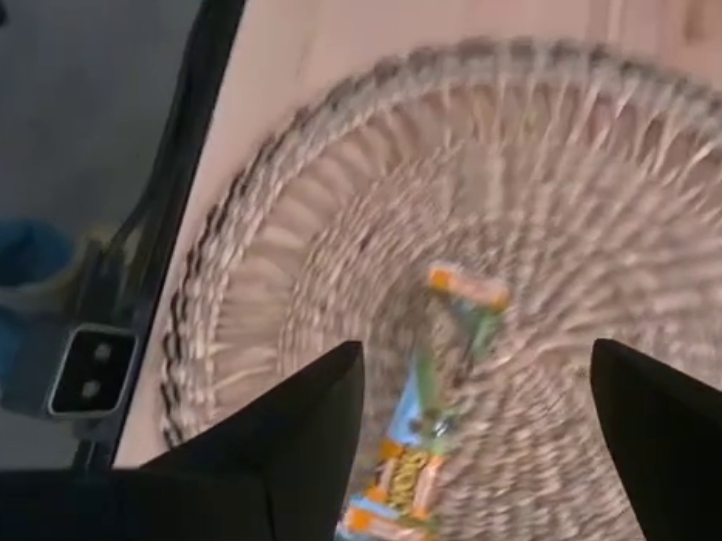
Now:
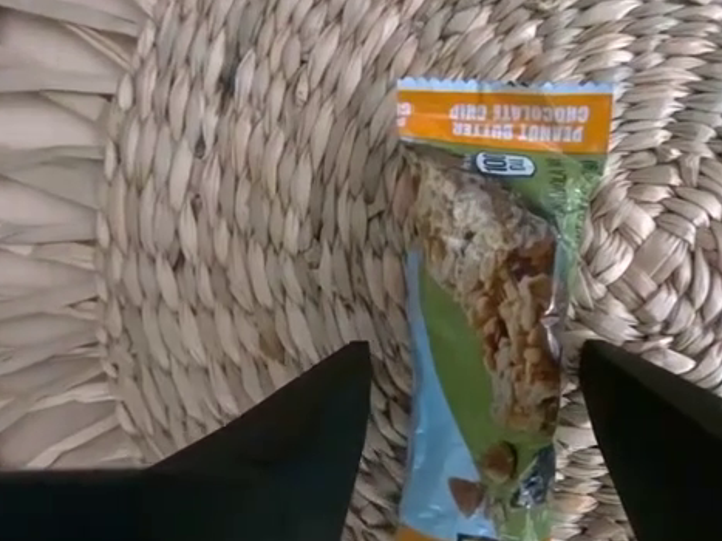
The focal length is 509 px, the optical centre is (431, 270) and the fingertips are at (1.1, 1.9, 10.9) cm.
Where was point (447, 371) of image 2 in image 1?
[422, 377]
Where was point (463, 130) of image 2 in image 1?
[451, 286]
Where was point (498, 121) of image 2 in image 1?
[467, 286]
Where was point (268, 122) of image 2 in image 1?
[377, 262]
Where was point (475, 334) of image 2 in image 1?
[433, 365]
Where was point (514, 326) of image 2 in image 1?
[452, 364]
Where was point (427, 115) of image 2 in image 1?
[440, 279]
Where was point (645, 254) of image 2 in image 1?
[517, 356]
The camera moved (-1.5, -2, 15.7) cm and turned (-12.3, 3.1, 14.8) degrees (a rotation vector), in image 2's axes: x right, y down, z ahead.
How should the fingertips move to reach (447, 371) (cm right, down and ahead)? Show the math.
Match in image 1: (422, 377)
Lens distortion: small
With the camera's turn undone = (422, 377) rotated by (12.3, -3.1, -14.8) degrees = (408, 270)
Shift in y = 270 - 371 = -101 px
Pixels from centre = 270 - 270 = 0 px
Depth = (focal length * move down - pixels from centre * move ahead) / shift = (509 * (-2) - 0 * 15.7) / (-101) = (-1018 - 0) / (-101) = -1018 / (-101) = 10.1 cm
Right of the camera = (x - centre x) * depth / focal length = (447 - 431) * 10.1 / 509 = 0.3 cm
Down from the camera = (y - centre y) * depth / focal length = (371 - 270) * 10.1 / 509 = 2.0 cm
Offset = (right, down, depth) - fingertips = (0.3, 2.0, 10.1) - (1.1, 1.9, 10.9) = (-0.8, 0.1, -0.8) cm
Between the fingers? yes
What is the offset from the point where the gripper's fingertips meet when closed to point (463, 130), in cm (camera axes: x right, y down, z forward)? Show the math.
Match in image 1: (451, 286)
Lens distortion: small
With the camera's turn undone = (451, 286) rotated by (12.3, -3.1, -14.8) degrees = (413, 175)
Shift in x = 413 - 463 = -50 px
Pixels from centre = 413 - 431 = -18 px
Depth = (focal length * move right - pixels from centre * move ahead) / shift = (509 * (-1.5) - (-18) * 15.7) / (-50) = (-763.5 - (-282.6)) / (-50) = -480.9 / (-50) = 9.6 cm
Right of the camera = (x - centre x) * depth / focal length = (463 - 431) * 9.6 / 509 = 0.6 cm
Down from the camera = (y - centre y) * depth / focal length = (130 - 270) * 9.6 / 509 = -2.6 cm
Offset = (right, down, depth) - fingertips = (0.6, -2.6, 9.6) - (1.1, 1.9, 10.9) = (-0.5, -4.5, -1.3) cm
Between the fingers? no
